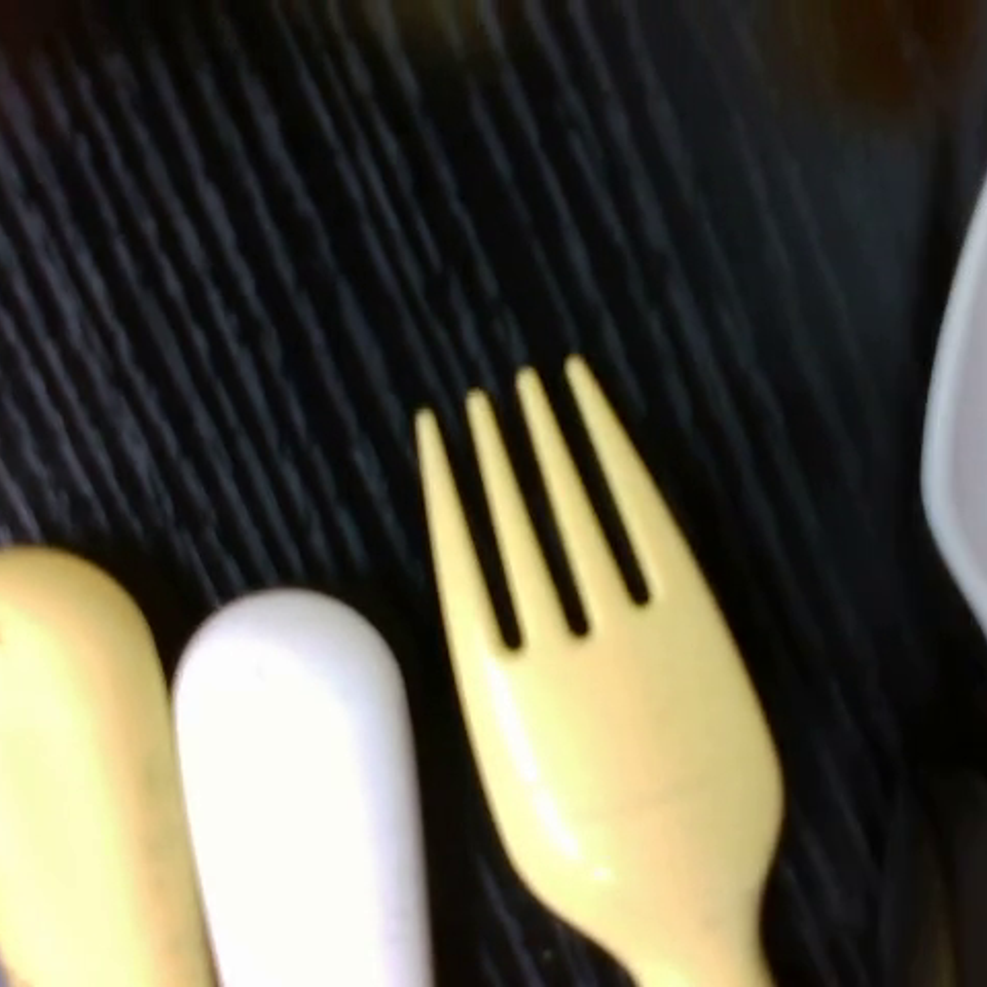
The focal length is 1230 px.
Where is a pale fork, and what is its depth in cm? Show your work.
Position in the image: (617, 735)
Edges: (469, 733), (734, 650)
Size in pixels = sqrt((734 - 469)^2 + (733 - 650)^2) = 278 px
Real size: about 2.5 cm
Distance from the camera = focal length * real size / size in pixels = 1230 * 2.5 / 278 = 11.1 cm
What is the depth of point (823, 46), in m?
0.113
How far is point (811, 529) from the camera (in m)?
0.119
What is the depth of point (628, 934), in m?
0.111
